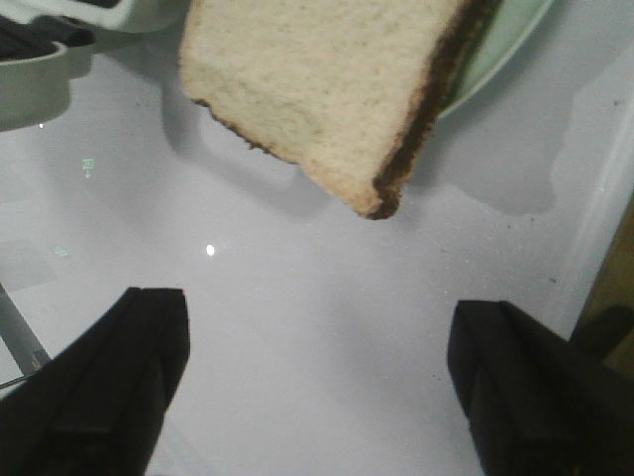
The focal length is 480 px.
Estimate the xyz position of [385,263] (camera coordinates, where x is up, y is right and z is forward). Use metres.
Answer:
(-0.021, 0.030, 0.214)

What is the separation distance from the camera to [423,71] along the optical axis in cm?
14.8

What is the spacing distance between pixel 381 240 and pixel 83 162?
334mm

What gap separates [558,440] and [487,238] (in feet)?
0.37

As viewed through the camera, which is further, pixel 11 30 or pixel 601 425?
pixel 11 30

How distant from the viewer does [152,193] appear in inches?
14.15

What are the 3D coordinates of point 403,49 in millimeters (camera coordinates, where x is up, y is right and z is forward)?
(52, 27, 152)

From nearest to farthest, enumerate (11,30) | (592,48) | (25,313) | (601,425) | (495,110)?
1. (601,425)
2. (592,48)
3. (495,110)
4. (11,30)
5. (25,313)

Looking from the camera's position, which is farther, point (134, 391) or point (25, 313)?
point (25, 313)

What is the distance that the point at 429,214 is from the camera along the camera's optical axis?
19.4 centimetres

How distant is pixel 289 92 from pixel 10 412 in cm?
14.0

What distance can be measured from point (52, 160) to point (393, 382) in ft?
1.41

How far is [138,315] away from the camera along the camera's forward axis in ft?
0.31

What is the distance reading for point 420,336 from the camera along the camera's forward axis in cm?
20.8

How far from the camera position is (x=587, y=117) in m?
0.15

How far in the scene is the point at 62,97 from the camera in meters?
0.23

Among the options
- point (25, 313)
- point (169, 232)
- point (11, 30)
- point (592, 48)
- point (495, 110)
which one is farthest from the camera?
point (25, 313)

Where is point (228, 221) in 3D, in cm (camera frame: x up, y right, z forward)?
(-0.3, -5.5, 29.6)

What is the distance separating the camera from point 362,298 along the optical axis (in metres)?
0.23

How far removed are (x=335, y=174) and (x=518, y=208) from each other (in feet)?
0.21

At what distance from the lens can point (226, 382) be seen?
33.1 centimetres

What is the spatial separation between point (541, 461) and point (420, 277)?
0.429ft

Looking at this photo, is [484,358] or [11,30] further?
[11,30]
